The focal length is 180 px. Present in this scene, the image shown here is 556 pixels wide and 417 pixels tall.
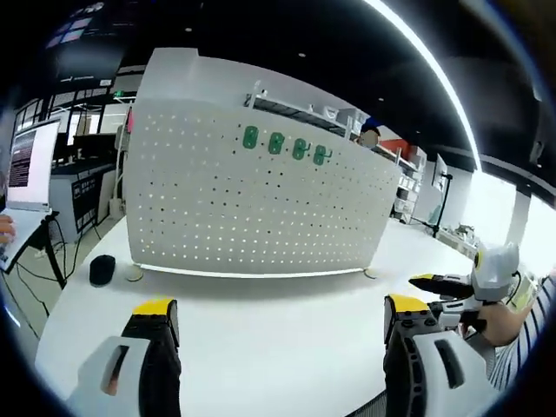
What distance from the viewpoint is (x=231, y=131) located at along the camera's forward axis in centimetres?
30.9

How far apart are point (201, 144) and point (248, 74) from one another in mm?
2838

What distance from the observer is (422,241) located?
1.16m

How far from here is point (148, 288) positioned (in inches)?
11.30

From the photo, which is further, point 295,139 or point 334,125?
point 334,125

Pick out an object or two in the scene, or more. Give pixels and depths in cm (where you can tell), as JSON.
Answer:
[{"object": "stand", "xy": [442, 203]}, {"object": "white table", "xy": [278, 339], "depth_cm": 27.2}, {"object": "small white disc", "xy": [133, 272], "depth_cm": 30.7}, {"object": "white perforated mounting plate", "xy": [252, 208], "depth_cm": 37.6}]

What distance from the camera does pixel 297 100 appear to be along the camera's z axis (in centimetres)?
263.2

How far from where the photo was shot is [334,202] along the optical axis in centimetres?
43.5

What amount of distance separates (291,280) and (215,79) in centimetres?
290.7

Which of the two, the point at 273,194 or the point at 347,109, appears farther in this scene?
the point at 347,109

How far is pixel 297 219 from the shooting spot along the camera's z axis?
0.42 metres

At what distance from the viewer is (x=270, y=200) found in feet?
1.25

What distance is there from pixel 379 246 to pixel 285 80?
288.6 cm

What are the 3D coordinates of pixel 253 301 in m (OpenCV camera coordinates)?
(-0.056, 0.183, 0.356)

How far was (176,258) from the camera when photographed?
35.7 cm

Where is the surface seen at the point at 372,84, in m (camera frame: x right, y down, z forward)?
(1.513, -2.116, 2.163)

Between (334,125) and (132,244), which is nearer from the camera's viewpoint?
(132,244)

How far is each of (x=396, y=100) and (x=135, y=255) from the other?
3796 millimetres
